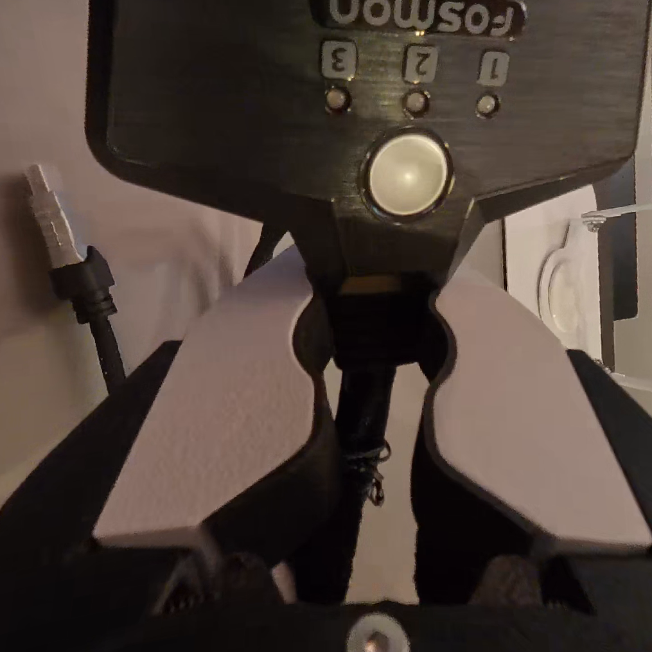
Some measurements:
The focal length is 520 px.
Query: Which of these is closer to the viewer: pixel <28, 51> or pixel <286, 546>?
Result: Pixel <286, 546>.
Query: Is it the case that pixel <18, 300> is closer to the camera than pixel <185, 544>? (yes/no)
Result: No.
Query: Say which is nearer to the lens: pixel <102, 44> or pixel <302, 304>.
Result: Pixel <102, 44>.
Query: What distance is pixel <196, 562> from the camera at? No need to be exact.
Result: 7 cm.
